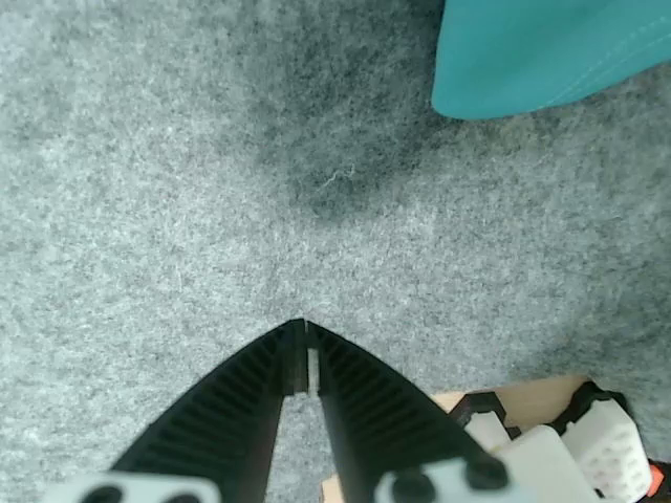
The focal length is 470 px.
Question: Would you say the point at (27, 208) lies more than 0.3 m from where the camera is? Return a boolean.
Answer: false

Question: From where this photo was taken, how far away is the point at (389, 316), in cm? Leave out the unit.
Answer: 16.9

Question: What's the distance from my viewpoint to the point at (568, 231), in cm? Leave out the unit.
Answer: 16.3

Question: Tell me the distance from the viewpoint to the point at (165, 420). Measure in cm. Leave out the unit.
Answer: 9.0

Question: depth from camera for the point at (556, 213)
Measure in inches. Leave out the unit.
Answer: 6.3

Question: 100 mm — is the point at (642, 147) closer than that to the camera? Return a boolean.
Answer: false

